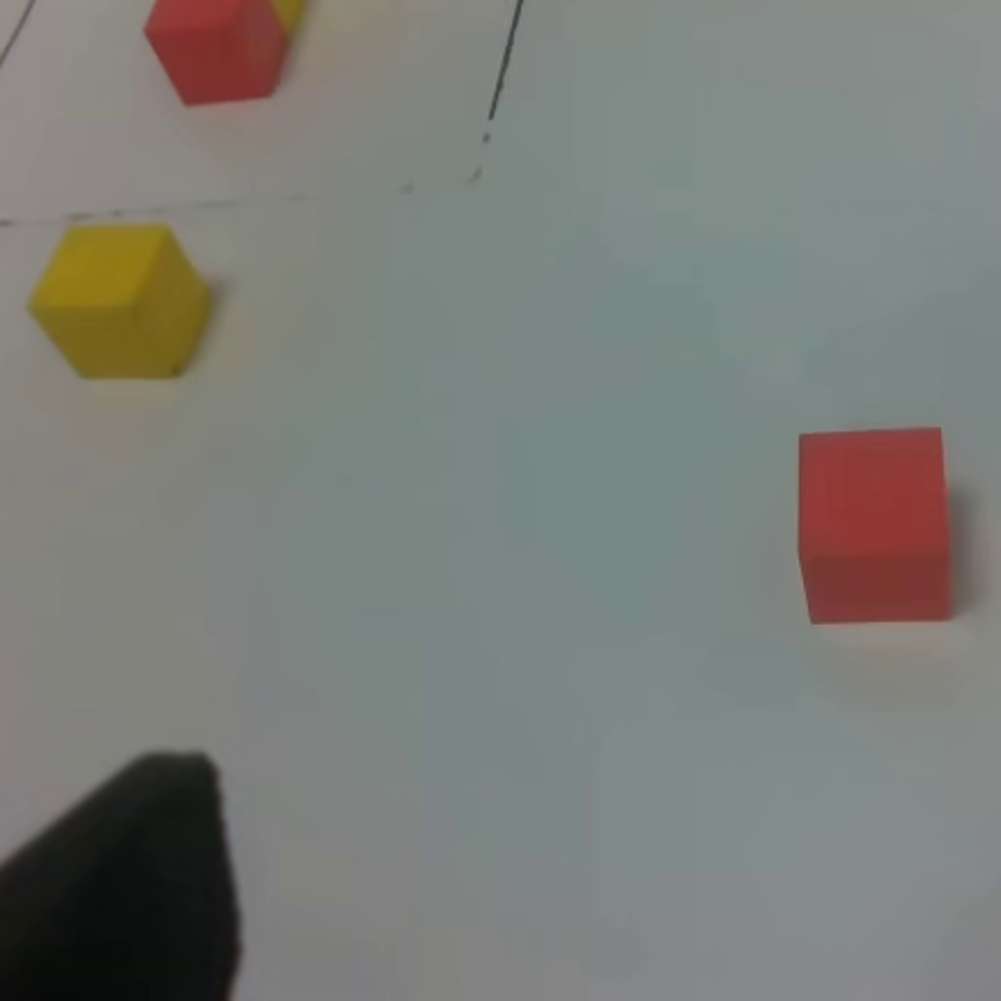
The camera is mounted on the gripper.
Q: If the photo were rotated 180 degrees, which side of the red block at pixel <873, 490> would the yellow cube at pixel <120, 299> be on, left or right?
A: right
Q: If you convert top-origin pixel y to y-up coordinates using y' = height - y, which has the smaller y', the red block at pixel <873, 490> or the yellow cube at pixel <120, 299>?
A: the red block
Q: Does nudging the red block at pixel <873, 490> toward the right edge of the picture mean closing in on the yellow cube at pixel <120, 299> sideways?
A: no
